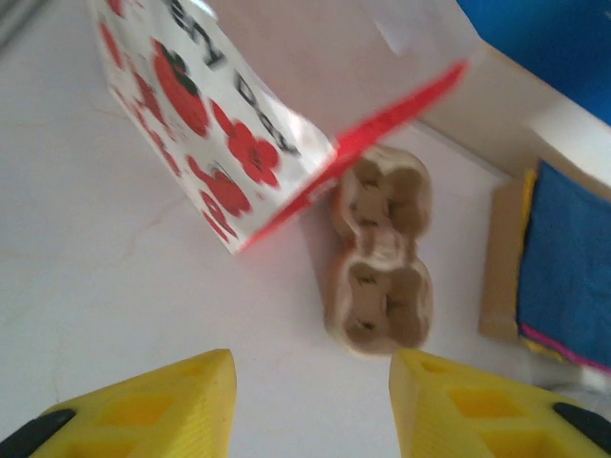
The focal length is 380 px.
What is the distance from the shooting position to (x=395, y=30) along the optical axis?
0.172 meters

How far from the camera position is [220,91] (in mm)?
174

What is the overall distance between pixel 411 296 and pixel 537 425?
0.325 m

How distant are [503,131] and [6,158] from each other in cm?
56.0

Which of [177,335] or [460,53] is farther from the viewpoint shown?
[177,335]

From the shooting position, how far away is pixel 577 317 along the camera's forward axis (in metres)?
0.431

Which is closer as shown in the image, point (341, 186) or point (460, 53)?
point (460, 53)

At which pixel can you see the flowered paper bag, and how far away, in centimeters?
[195, 105], 20.7 centimeters

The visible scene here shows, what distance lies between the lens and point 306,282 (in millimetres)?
404

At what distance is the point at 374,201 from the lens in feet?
1.353

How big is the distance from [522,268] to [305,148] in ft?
1.194

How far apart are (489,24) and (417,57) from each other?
0.272 metres

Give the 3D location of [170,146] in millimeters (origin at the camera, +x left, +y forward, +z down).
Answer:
(110, 305, -67)

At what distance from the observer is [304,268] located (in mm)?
407

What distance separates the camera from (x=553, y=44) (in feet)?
1.213

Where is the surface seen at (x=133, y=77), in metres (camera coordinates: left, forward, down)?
(0.127, 0.273, -0.111)

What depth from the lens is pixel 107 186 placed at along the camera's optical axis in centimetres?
36.0

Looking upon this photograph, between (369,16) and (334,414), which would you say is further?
(334,414)
